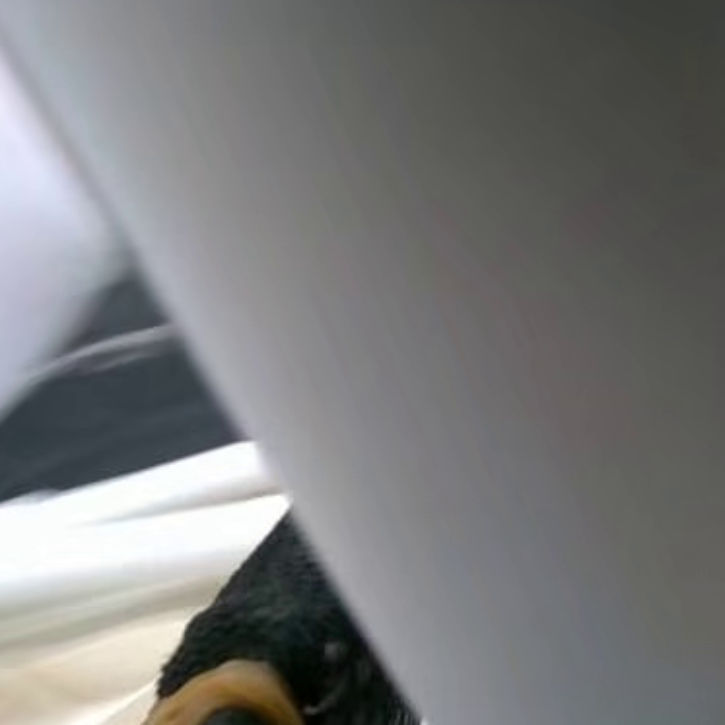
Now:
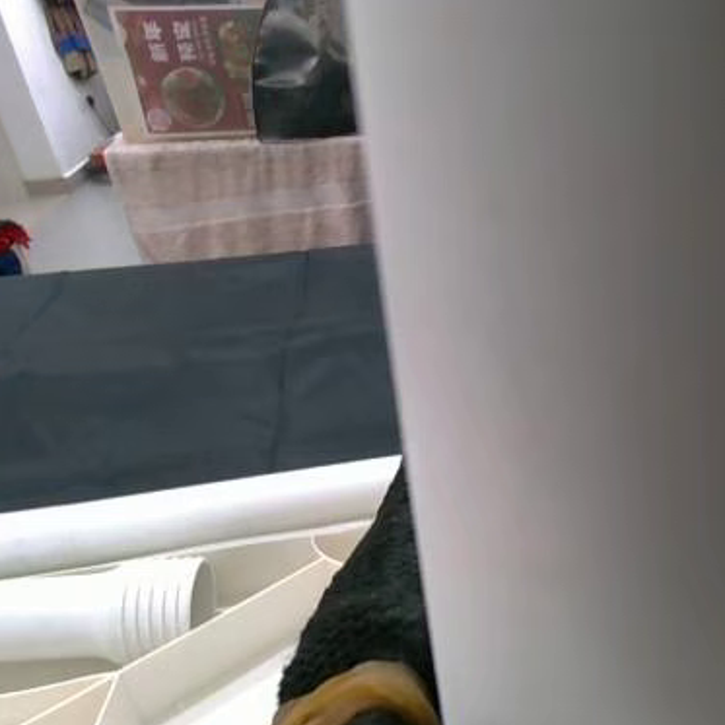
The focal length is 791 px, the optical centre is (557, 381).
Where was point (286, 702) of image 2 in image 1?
on the gripper
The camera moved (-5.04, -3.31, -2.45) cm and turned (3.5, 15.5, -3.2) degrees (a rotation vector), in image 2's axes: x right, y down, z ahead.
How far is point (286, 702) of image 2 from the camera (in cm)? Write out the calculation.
Match in image 1: it moves with the camera, so can't triangulate
Depth ~ 7.1 cm
